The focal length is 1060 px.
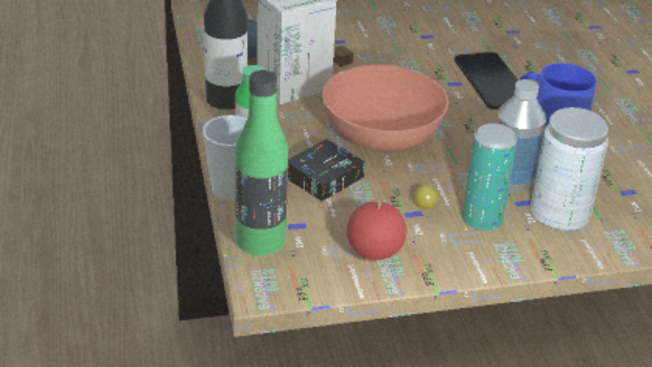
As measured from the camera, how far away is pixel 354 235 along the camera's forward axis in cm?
125.0

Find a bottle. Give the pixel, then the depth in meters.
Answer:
[224, 34], 1.459 meters

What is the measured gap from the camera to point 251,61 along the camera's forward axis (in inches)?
64.78

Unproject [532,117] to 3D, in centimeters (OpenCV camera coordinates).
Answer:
(26.5, -8.4, 133.9)

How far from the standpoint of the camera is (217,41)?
1.466m

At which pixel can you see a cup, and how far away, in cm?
(223, 154), 130.9 cm

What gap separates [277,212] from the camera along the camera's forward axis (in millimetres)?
1249

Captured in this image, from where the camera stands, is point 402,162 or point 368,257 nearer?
point 368,257

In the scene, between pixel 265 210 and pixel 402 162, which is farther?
pixel 402 162

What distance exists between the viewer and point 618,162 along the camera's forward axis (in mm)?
1468

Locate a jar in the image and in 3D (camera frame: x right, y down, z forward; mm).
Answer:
(570, 168), at (298, -18, 1277)

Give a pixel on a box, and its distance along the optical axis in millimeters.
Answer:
(324, 170), 1376 millimeters

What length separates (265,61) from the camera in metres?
1.547

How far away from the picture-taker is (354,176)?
1.394 metres

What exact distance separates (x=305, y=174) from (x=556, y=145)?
32.2 centimetres

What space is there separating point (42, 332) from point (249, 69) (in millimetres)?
1070

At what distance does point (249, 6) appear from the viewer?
1.791m

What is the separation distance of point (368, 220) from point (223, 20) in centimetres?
38.5

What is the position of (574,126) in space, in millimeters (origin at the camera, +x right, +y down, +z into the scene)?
(304, -69, 1274)

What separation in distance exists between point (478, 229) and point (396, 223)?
13.7 cm
